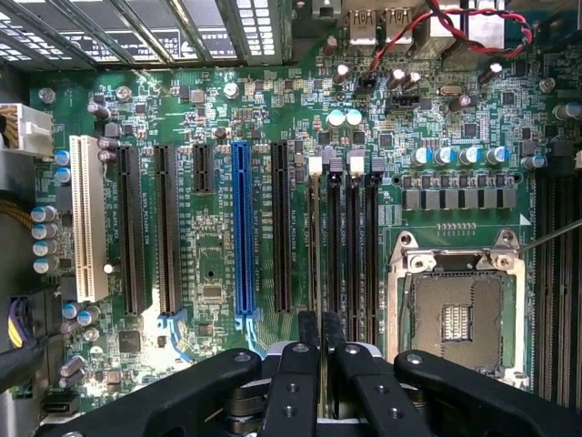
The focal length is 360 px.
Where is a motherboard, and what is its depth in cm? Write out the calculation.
Location: (229, 200)
Edge pixels: (36, 229), (535, 204)
Span in the image = sqrt((535 - 36)^2 + (229 - 204)^2) = 500 px
Physical span: about 27.2 cm
Distance = focal length * physical span / span in the image = 360 * 27.2 / 500 = 19.6 cm
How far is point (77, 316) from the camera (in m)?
0.193
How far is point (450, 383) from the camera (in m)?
0.091
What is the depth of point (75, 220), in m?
0.183
